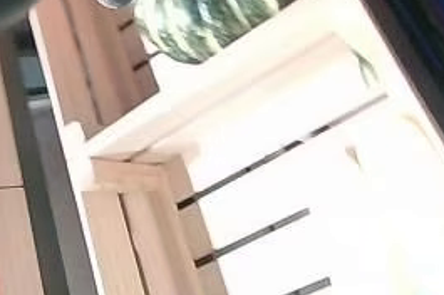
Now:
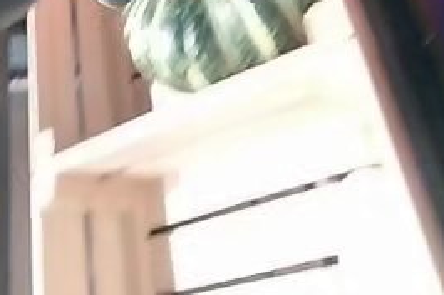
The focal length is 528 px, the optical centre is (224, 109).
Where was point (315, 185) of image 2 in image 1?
[326, 127]
